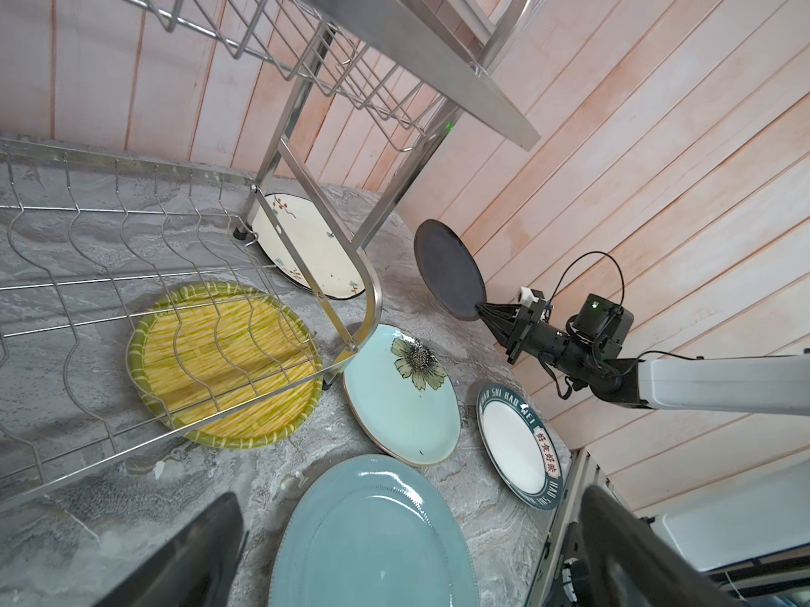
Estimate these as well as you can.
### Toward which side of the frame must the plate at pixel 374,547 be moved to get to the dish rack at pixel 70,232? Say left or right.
left

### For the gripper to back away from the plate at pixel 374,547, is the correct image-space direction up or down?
up

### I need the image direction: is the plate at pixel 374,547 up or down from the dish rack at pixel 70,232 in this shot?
down

